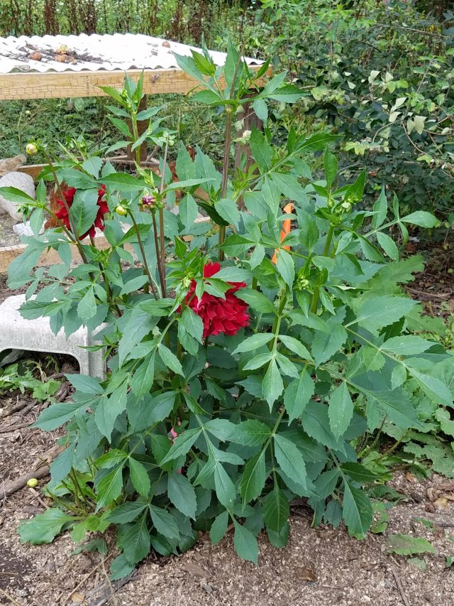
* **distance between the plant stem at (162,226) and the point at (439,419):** 3.4 ft
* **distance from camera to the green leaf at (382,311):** 5.0 ft
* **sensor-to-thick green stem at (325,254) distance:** 5.2 ft
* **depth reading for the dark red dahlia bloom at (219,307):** 5.1 ft
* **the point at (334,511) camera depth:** 6.1 ft
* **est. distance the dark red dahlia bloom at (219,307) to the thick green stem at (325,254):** 0.7 ft
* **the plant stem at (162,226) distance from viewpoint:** 5.2 ft
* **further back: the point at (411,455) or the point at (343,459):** The point at (411,455)
